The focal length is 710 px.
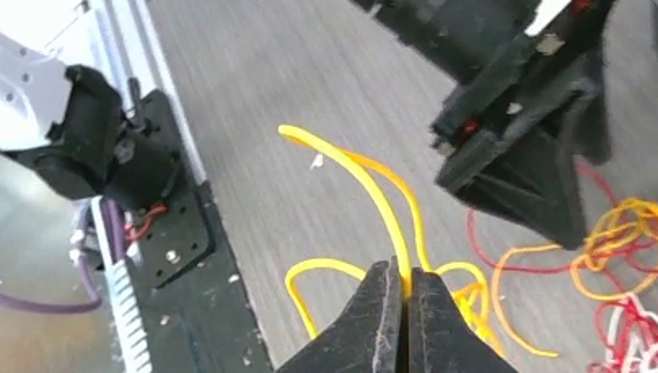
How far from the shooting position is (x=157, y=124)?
0.688m

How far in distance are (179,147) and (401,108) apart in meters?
0.225

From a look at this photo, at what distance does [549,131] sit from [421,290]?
20.2cm

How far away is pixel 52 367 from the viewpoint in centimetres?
65.4

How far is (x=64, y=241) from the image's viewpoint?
711 mm

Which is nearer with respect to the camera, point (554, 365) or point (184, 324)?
point (554, 365)

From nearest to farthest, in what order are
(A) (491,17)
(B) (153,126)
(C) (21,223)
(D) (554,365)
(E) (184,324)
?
(A) (491,17)
(D) (554,365)
(E) (184,324)
(B) (153,126)
(C) (21,223)

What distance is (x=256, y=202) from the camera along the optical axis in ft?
1.949

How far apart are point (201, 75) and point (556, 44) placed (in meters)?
0.466

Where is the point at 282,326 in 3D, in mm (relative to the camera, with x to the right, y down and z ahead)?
(-33, 105, 532)

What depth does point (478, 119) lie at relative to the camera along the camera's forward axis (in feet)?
1.063

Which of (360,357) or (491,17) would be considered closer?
(360,357)

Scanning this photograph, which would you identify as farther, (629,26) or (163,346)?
(163,346)

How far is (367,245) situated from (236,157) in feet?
0.548

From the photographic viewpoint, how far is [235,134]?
0.637 metres

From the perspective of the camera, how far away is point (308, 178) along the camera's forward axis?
0.572 metres

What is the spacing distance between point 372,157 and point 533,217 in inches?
8.14

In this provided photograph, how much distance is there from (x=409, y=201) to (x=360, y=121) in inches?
3.73

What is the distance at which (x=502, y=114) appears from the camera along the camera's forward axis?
0.312 metres

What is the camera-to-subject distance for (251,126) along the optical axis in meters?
0.631

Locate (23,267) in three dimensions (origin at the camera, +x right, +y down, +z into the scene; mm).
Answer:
(-297, 81, 733)

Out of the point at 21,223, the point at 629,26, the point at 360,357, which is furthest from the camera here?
the point at 21,223

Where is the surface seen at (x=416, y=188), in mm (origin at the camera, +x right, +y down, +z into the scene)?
(65, 1, 511)
